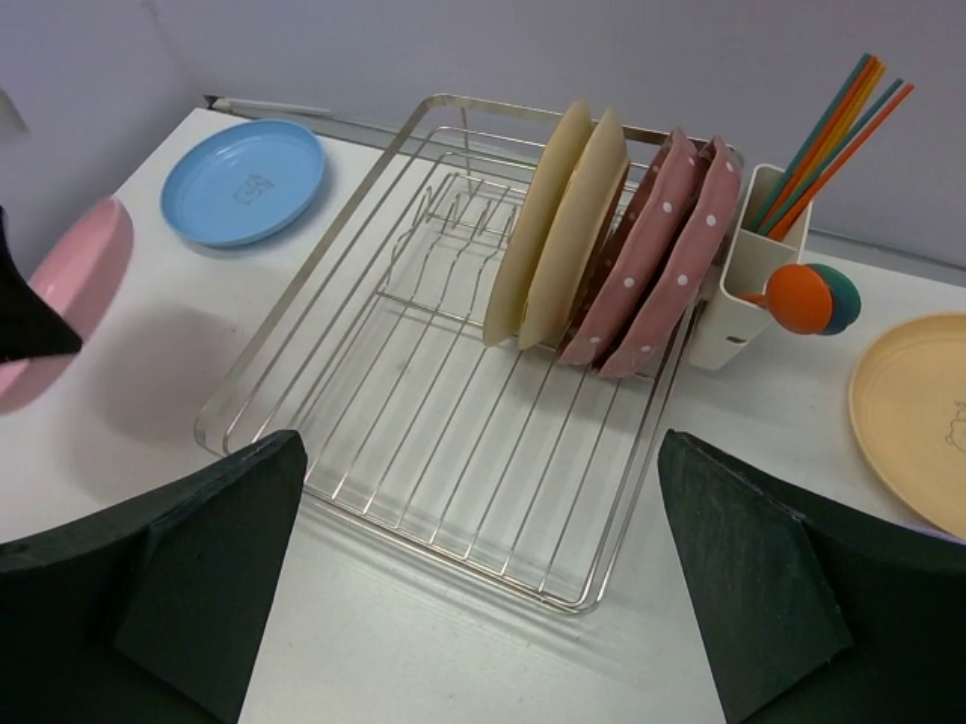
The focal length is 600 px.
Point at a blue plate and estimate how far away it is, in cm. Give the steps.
Pixel: (240, 180)
Edges: (168, 222), (320, 146)
Span in pixels = √((320 − 168)² + (222 − 146)²) = 170 px
Physical span ≈ 19.7 cm
Distance from the camera = focal length × physical span ÷ span in pixels = 600 × 19.7 ÷ 170 = 69.5 cm
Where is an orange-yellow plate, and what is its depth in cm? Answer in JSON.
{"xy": [912, 408], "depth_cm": 46.9}
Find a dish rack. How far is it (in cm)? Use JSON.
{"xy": [301, 349], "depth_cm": 58.0}
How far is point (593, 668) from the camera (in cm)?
40.9
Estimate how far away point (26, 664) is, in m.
0.062
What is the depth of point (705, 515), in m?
0.117
